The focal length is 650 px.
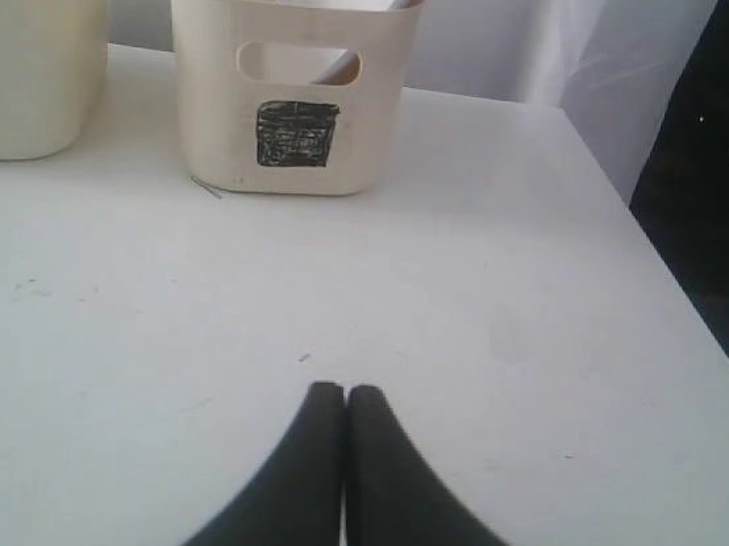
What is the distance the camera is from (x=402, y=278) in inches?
17.08

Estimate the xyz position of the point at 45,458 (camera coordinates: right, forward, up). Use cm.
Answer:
(-14.0, 28.5, -8.1)

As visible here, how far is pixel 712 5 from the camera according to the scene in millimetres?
717

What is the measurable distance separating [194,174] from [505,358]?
0.901ft

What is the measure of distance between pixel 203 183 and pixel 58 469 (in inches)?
10.68

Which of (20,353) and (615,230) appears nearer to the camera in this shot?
(20,353)

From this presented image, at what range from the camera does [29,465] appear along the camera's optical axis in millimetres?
281

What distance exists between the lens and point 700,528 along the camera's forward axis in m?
0.306

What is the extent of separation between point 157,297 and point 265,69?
0.588 ft

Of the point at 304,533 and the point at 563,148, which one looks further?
the point at 563,148

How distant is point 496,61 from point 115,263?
54.5cm

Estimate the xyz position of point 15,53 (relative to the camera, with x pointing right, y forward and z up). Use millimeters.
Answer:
(-223, 408, 140)

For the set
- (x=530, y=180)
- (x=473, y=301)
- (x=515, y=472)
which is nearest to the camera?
(x=515, y=472)

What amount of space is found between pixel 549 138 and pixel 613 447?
409mm

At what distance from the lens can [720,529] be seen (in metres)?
0.307

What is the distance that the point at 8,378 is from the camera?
0.319m

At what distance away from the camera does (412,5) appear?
443 mm

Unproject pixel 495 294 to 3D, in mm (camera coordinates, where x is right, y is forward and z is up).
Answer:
(87, 435, -14)

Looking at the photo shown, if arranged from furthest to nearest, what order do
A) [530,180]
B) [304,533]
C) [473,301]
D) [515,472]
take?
[530,180], [473,301], [515,472], [304,533]

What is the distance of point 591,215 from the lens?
21.47 inches

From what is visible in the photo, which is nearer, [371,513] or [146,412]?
[371,513]

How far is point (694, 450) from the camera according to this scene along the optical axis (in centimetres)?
34.5

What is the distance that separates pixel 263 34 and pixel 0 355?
0.760 ft
